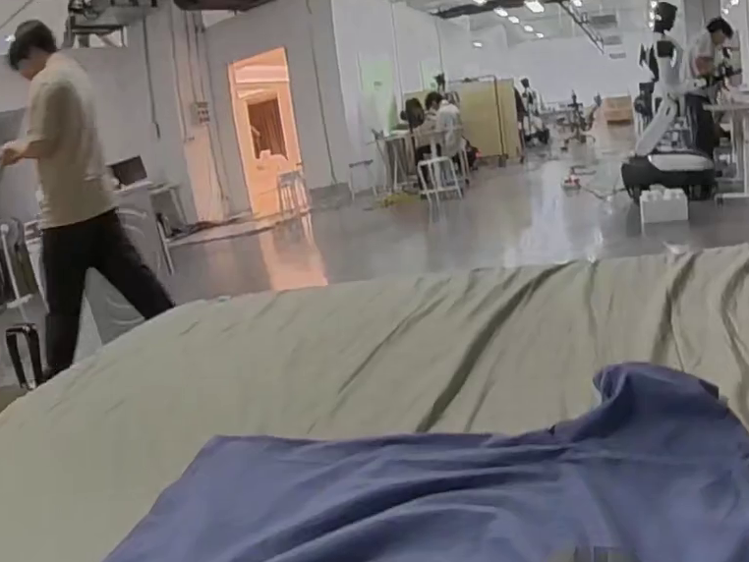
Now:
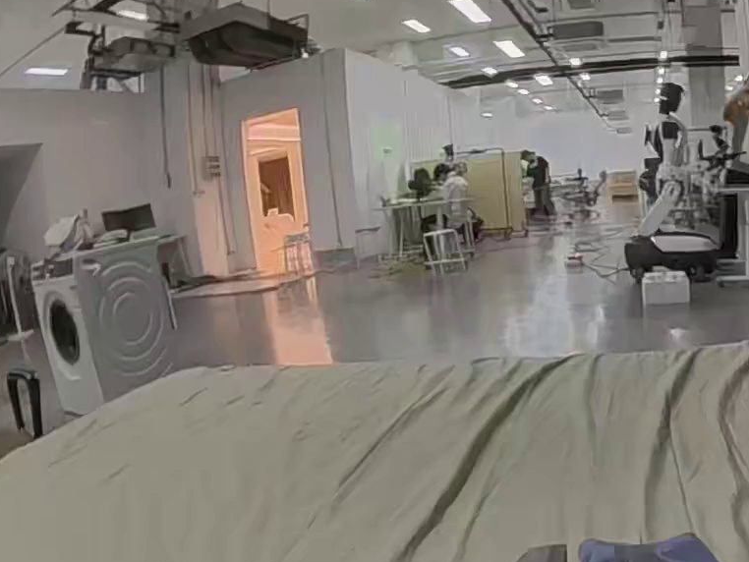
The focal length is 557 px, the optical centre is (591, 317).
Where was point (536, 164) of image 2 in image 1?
[529, 91]
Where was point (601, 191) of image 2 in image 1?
[596, 116]
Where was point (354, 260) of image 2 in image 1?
[348, 195]
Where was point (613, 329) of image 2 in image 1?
[611, 247]
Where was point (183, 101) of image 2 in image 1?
[167, 50]
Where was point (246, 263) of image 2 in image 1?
[240, 206]
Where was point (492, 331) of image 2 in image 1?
[490, 255]
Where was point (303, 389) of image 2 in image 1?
[299, 310]
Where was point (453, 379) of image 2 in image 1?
[451, 288]
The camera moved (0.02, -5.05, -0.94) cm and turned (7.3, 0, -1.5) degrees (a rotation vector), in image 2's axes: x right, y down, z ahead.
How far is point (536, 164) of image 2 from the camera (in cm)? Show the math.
Same point in image 1: (529, 91)
Lens distortion: too large to triangulate
Depth: about 728.8 cm
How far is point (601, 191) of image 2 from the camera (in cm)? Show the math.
Same point in image 1: (596, 116)
Lens distortion: too large to triangulate
Depth: about 736.8 cm
